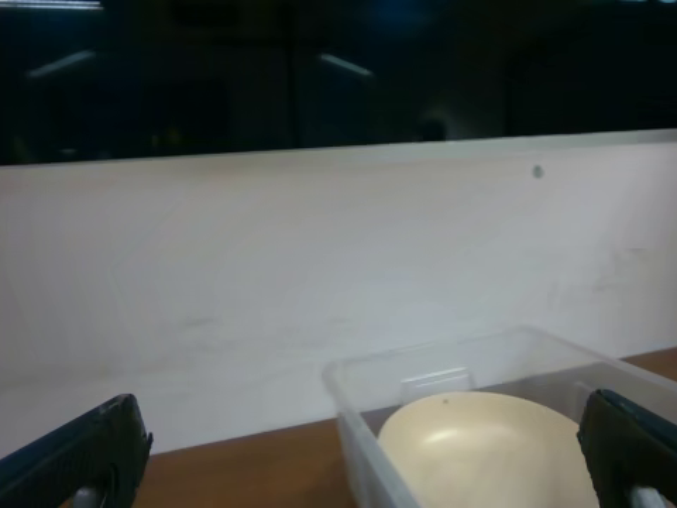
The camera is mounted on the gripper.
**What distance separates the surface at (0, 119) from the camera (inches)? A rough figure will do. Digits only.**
22

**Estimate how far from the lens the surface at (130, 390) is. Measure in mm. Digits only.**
607

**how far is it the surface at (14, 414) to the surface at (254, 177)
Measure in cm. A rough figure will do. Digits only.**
41

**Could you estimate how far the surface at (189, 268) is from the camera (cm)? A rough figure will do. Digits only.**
61

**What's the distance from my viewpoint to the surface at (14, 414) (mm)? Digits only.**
581

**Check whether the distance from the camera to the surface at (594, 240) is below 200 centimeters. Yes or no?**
yes

